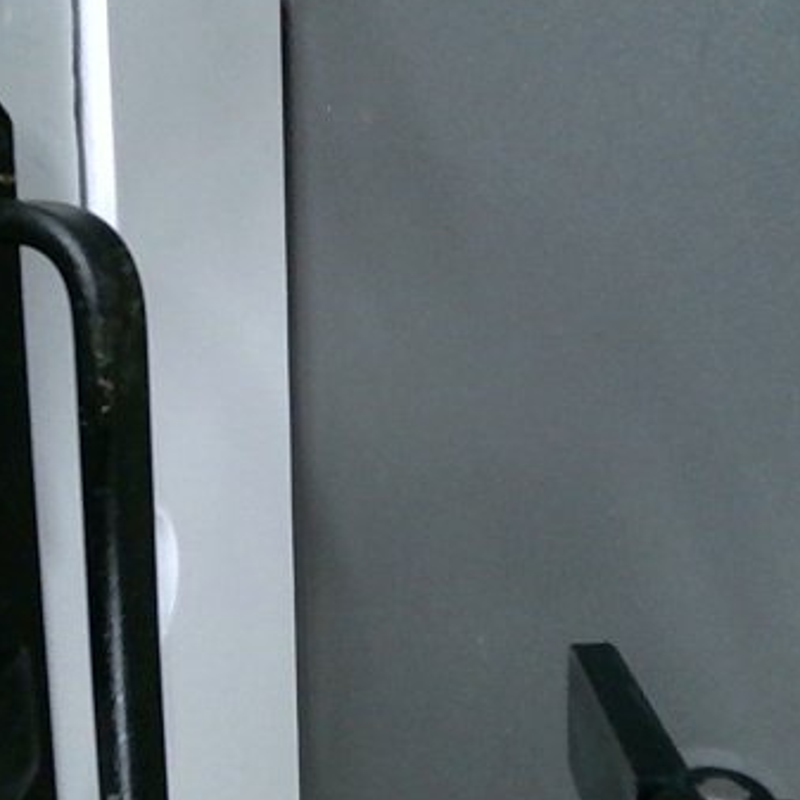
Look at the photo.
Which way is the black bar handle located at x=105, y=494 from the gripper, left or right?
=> Confirmed: left.
